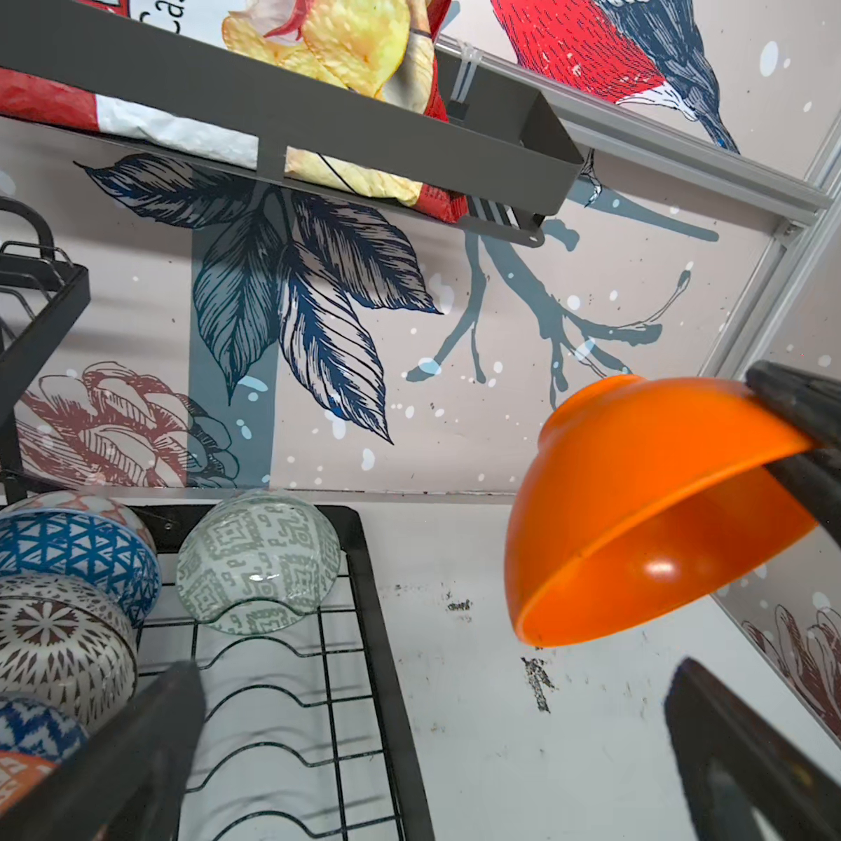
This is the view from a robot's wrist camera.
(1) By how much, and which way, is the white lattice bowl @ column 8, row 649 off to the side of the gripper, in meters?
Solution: 0.253 meters to the left
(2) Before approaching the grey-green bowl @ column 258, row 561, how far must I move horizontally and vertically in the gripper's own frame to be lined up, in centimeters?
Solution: 14.9 centimeters to the left, then 20.4 centimeters down
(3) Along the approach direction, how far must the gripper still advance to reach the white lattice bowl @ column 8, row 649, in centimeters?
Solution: 13.0 centimeters
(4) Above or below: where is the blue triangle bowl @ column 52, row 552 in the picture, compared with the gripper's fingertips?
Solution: above
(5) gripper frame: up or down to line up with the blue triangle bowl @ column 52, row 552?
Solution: down
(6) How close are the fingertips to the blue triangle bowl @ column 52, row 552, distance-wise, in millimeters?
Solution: 304 millimeters
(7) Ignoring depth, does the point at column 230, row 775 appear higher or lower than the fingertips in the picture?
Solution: lower
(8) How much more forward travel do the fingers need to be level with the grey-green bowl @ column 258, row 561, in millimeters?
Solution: 247 millimeters
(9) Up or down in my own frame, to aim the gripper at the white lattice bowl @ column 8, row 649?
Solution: down
